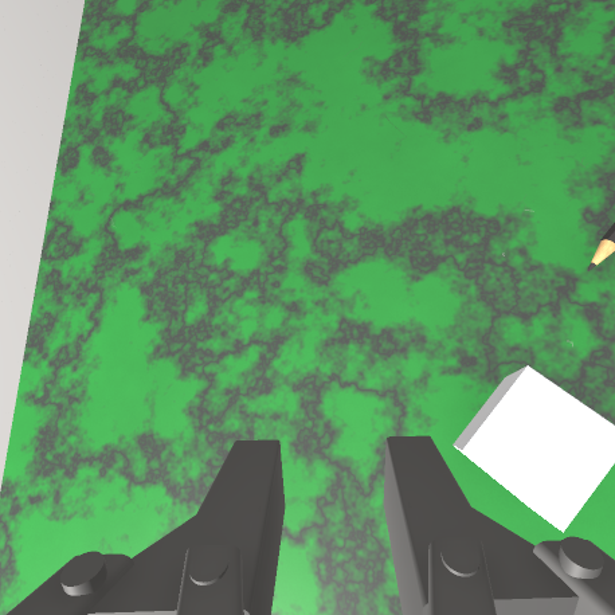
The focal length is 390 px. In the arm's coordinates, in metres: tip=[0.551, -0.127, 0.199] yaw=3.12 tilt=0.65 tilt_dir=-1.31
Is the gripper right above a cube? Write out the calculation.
Cube: pixel (543, 445)
Going straight down, the gripper lands at: (382, 445)
Error right in the picture: about 0.060 m
Error up in the picture: about 0.001 m
Picture right, in the arm's axes = (cos(yaw), sin(yaw)) = (cos(3.12), sin(3.12)) = (-1.000, 0.022)
Picture up, in the arm's axes = (-sin(yaw), cos(yaw)) = (-0.022, -1.000)
Move = error right * picture right + error up * picture up = 0.060 * (-1.000, 0.022) + 0.001 * (-0.022, -1.000) = (-0.060, 0.000) m
New position = tip + move = (0.551, -0.127) + (-0.060, 0.000) = (0.491, -0.127) m
Distance to move = sqrt((-0.060)^2 + 0.000^2) = 0.060 m
Lined up (within 0.02 m)? 0.060 >= 0.02, so no
